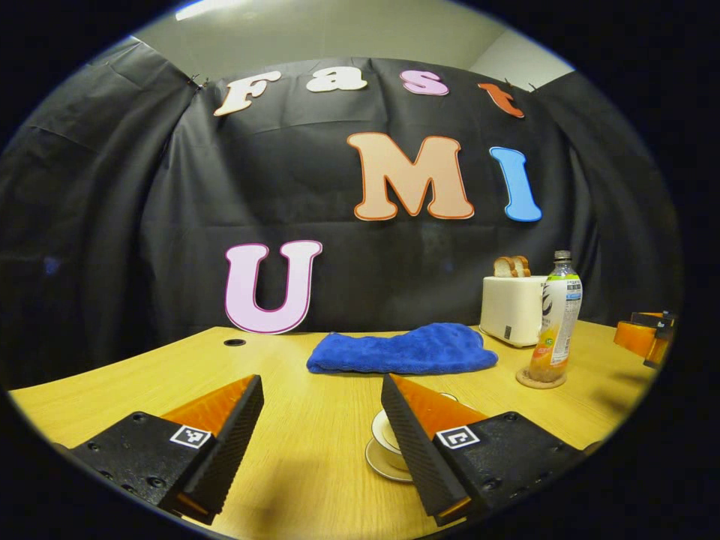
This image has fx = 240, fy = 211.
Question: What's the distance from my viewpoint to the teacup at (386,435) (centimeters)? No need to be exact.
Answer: Roughly 13 centimeters.

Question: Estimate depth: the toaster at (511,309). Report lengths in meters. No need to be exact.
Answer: Estimated at 0.50 meters.

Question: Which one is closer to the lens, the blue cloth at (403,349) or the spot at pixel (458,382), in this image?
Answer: The spot at pixel (458,382) is closest.

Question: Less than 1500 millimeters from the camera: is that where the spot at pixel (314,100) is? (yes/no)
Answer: yes

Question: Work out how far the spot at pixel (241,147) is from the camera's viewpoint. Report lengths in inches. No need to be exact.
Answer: The camera is 26 inches from the spot at pixel (241,147).

